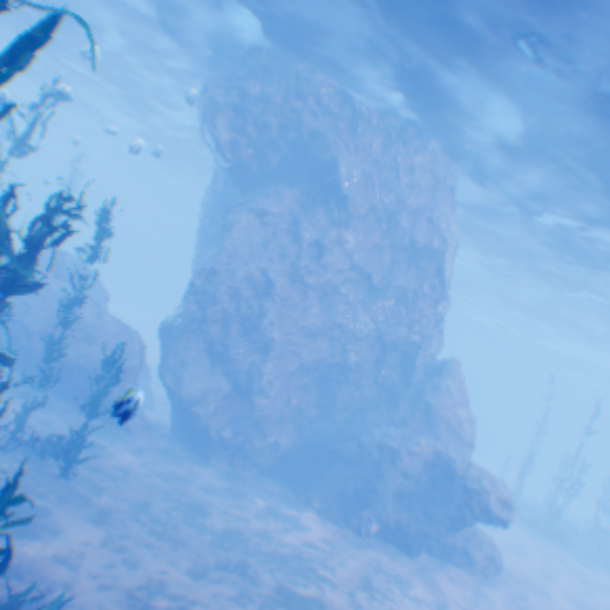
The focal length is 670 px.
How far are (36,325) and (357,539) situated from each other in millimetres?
11270

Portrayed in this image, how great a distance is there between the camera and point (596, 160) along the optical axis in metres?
19.0

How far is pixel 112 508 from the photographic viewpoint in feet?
45.2

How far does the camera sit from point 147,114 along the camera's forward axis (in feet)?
134

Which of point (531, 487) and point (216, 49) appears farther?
point (531, 487)

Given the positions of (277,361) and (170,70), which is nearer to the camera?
(277,361)

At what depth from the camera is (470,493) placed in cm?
1838

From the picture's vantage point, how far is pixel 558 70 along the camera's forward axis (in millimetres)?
15390

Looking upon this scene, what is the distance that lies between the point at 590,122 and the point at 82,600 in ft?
51.5

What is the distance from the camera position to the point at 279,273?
20879 millimetres

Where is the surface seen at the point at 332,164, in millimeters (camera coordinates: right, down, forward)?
(1021, -4479, 21681)

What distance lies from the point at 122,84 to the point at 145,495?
27122 millimetres

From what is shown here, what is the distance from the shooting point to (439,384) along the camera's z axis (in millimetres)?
22917

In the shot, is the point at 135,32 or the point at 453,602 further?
the point at 135,32

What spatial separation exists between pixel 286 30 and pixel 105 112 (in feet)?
94.0

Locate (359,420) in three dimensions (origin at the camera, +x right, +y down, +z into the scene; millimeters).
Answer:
(1966, 3901, 22408)

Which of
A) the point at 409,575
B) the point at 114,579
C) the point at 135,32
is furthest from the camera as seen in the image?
the point at 135,32

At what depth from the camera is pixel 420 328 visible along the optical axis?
896 inches

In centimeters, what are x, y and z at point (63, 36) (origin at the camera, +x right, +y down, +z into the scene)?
(-1074, -1225, 3275)

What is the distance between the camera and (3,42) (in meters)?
39.8

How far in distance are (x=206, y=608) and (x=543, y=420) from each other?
1374 inches

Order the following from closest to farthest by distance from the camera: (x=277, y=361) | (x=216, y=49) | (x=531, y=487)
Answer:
(x=277, y=361), (x=216, y=49), (x=531, y=487)

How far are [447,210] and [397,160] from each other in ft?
9.04
